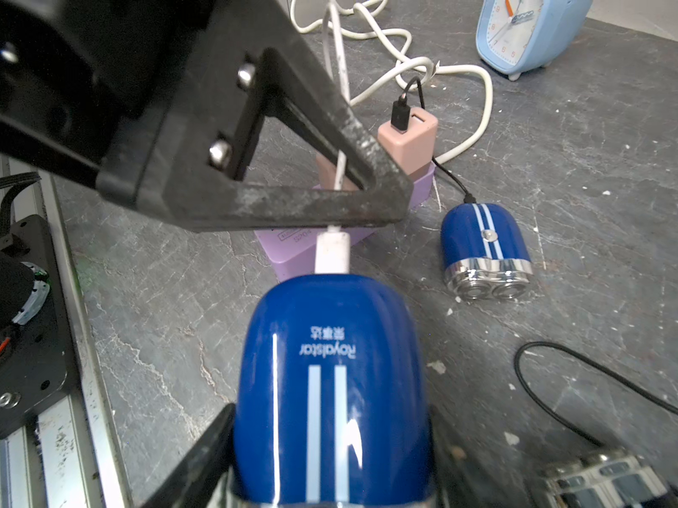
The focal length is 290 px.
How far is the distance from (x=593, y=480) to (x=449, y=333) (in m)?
0.091

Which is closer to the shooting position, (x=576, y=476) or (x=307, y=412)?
(x=307, y=412)

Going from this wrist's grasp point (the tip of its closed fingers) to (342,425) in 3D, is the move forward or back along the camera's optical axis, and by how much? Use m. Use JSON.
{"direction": "back", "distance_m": 0.028}

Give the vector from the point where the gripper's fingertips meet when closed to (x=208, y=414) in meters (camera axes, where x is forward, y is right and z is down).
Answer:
(0.090, -0.085, 0.047)

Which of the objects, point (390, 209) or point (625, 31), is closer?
point (390, 209)

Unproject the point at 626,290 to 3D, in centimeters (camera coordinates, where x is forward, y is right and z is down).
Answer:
(20.8, 20.7, 2.5)

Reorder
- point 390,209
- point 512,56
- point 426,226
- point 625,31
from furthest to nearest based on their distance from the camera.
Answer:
point 625,31
point 512,56
point 426,226
point 390,209

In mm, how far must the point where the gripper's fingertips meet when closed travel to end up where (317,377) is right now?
33

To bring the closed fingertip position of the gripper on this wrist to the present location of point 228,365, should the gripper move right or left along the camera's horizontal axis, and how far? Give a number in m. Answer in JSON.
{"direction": "left", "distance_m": 0.078}

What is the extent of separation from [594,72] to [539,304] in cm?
31.8

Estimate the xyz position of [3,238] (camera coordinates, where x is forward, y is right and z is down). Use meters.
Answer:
(0.256, -0.308, -0.013)

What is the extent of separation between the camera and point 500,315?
0.205m

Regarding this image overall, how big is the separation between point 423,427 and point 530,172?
10.90 inches

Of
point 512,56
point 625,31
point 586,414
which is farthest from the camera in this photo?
point 625,31

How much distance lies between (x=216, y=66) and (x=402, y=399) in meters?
0.093

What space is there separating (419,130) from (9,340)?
0.331m

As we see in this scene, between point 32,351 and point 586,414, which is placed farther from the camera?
point 32,351

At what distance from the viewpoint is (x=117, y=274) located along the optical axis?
0.817 feet

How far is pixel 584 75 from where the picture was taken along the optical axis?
344 millimetres

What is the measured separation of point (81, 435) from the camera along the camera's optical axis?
0.612 ft

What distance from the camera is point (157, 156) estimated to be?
0.226ft

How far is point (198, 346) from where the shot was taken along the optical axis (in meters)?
0.210

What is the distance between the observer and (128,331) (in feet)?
0.723

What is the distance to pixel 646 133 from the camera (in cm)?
28.6

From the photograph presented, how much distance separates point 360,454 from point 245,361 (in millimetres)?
37

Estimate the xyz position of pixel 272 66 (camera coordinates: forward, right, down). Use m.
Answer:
(0.087, -0.020, -0.054)

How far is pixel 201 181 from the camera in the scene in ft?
0.242
